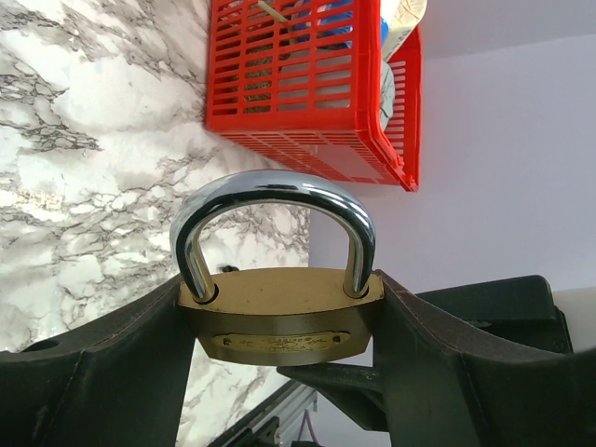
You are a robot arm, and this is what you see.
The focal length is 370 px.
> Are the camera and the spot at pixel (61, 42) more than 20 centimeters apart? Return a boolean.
True
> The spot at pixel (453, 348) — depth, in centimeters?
Approximately 6.6 centimeters.
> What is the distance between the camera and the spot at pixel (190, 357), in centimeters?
Somewhere near 12.4 centimeters.
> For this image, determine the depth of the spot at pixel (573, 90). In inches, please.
Roughly 27.7 inches.
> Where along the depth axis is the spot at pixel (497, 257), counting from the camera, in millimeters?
742 millimeters.
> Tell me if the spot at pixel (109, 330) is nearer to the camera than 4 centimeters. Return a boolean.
False
